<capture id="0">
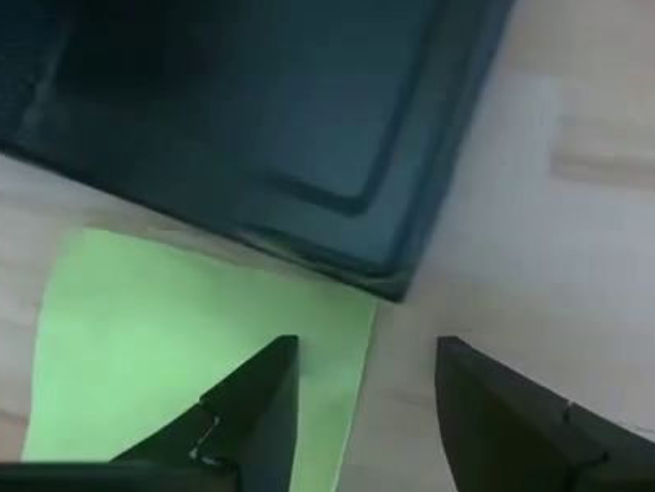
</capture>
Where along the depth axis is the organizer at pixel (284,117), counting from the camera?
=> 104 mm.
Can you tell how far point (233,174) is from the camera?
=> 104 mm.
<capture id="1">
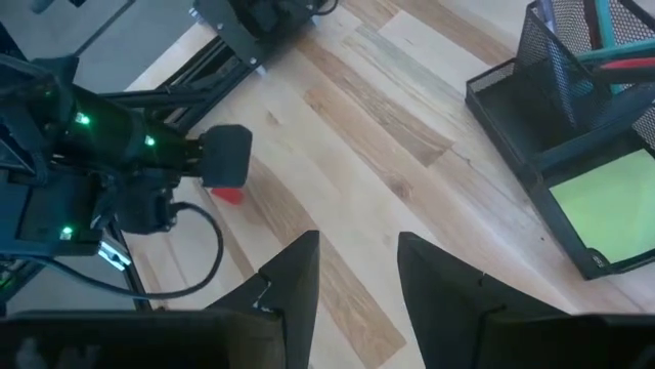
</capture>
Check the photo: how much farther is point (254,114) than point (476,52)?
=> 82 mm.
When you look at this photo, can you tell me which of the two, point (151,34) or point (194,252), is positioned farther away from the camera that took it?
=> Point (151,34).
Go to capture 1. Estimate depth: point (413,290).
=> 92 mm.
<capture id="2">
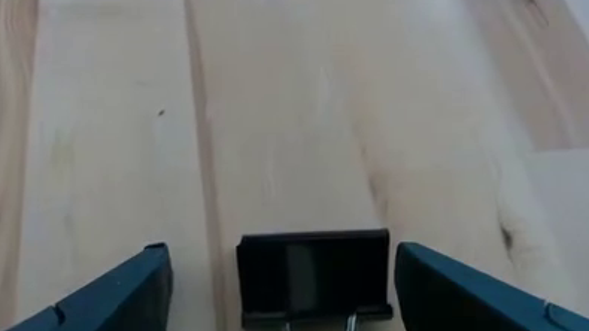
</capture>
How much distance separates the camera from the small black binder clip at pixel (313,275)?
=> 101 mm.
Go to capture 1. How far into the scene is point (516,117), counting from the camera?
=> 337 mm.
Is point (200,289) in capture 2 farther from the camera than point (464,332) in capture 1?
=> Yes.
